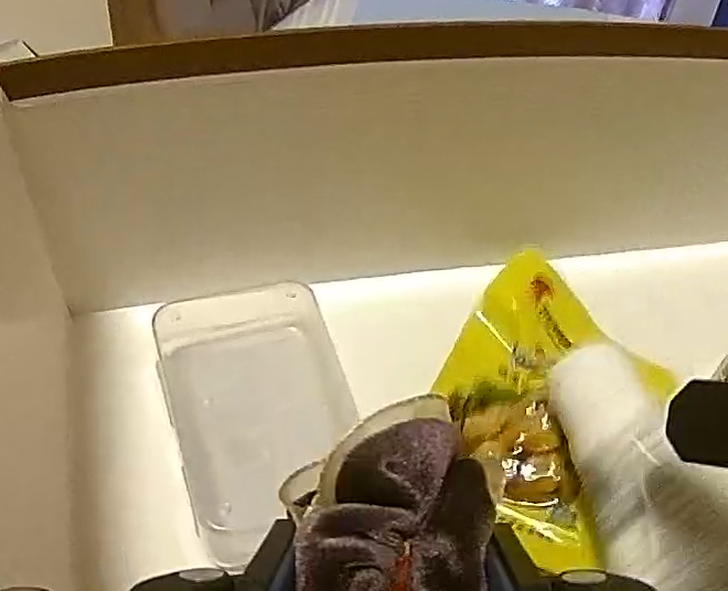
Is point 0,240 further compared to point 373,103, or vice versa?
point 373,103

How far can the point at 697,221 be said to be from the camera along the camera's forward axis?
12.73 inches

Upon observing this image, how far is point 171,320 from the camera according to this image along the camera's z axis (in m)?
0.298

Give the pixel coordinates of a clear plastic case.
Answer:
(255,403)

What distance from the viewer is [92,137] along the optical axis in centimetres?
23.2

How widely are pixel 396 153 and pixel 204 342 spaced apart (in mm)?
97

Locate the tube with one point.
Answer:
(624,459)

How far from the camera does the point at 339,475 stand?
0.139m

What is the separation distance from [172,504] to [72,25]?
0.201m

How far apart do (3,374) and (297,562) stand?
107 mm

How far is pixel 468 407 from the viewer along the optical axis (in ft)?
0.887

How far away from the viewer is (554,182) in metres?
0.288

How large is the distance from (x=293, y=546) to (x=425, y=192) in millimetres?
171

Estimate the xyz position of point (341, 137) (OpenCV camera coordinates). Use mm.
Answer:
(-7, -49, 253)

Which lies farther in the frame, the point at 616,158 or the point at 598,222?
the point at 598,222

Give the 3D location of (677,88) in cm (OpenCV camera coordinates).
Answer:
(10.6, -7.2, 26.0)

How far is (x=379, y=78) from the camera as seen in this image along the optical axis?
0.237 meters

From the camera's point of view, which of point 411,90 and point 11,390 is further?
point 411,90

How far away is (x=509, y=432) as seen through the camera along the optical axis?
0.262m
